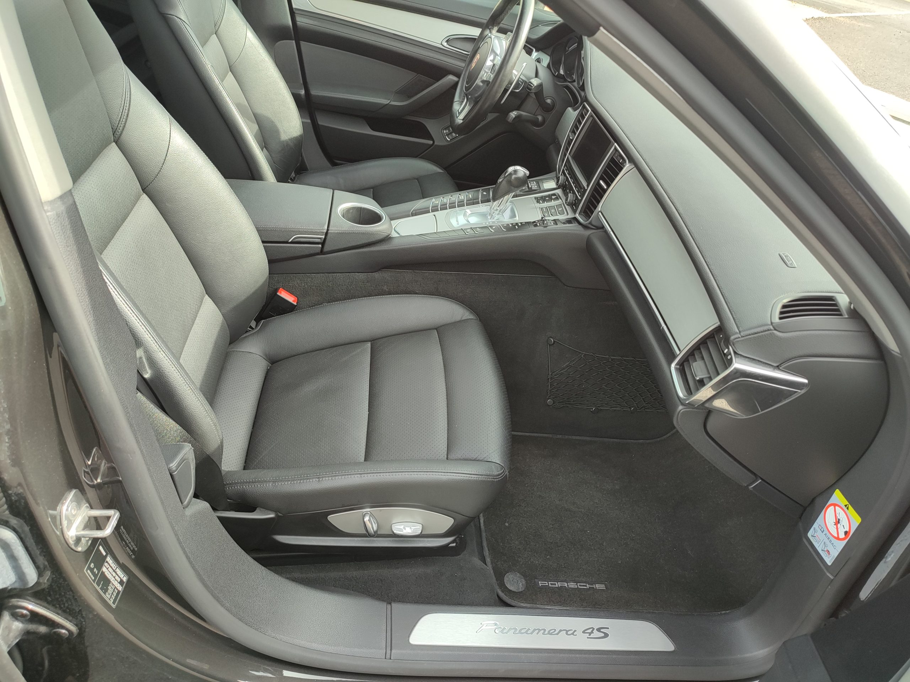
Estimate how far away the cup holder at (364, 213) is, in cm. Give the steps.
Endpoints: (338, 212), (383, 217)
Actual size ≈ 9.6 cm
Size in the image = √((383 - 338)² + (217 - 212)²) = 45 px
Focal length ≈ 660 px
Depth = focal length · actual size / size in the image = 660 · 9.6 / 45 = 140.8 cm
